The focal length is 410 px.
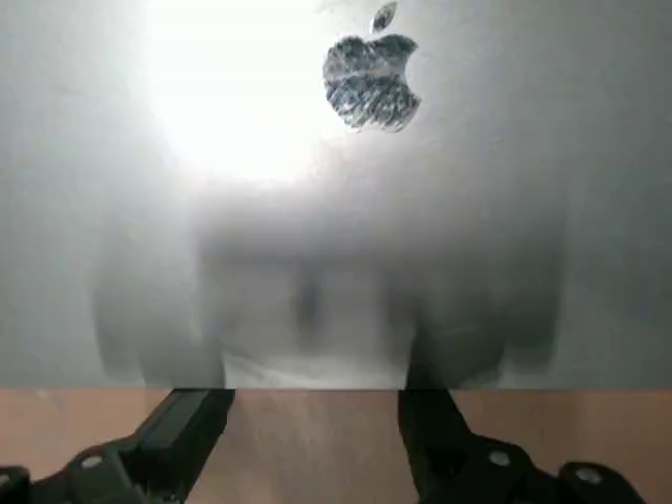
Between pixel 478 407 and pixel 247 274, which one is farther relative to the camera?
pixel 478 407

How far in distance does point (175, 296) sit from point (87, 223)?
0.033 meters

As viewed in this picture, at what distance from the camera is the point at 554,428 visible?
0.469 feet

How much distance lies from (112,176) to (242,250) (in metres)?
0.042

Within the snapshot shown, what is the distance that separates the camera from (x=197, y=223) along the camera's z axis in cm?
11.7

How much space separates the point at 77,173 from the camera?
114 millimetres

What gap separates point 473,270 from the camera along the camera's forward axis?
11.8 centimetres

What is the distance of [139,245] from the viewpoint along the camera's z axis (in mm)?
120

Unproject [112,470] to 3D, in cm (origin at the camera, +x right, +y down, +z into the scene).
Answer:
(-4.7, 4.5, 8.4)

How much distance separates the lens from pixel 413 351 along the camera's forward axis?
126mm

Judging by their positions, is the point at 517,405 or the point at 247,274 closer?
the point at 247,274

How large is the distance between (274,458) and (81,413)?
72mm

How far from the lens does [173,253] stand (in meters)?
0.120

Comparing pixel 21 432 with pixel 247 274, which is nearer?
pixel 247 274

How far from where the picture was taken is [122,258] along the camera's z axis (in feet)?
0.400

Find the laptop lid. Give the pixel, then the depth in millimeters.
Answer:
(373, 210), 113 millimeters

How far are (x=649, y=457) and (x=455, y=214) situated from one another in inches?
4.67

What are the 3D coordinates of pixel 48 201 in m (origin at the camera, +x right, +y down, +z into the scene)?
(-0.085, -0.016, 0.118)
